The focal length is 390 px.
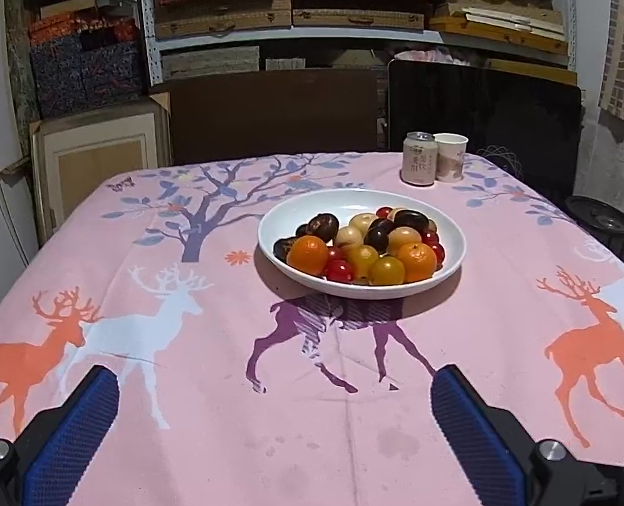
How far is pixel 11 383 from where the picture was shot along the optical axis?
0.854 feet

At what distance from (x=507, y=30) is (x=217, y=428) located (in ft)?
5.753

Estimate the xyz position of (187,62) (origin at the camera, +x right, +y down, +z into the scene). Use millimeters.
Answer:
(-482, -775, 1357)

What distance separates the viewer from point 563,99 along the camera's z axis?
1396 millimetres

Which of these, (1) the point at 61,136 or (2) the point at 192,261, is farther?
(1) the point at 61,136

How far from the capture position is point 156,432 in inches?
9.93

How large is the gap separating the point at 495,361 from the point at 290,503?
22.5 centimetres

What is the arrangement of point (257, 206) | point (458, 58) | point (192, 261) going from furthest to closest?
point (458, 58), point (257, 206), point (192, 261)

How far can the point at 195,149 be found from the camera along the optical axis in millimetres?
1456

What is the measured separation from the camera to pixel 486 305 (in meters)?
0.392

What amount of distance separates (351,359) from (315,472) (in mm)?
117

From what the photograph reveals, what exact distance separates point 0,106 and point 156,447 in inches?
64.18

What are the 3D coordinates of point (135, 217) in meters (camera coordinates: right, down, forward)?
(-0.285, -0.060, 0.578)

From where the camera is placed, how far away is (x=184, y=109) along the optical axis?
1.389m

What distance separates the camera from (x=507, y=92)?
137.7 centimetres

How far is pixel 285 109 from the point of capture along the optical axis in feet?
4.736

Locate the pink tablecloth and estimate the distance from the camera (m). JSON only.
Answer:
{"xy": [279, 451], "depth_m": 0.249}

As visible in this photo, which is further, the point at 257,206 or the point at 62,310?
the point at 257,206
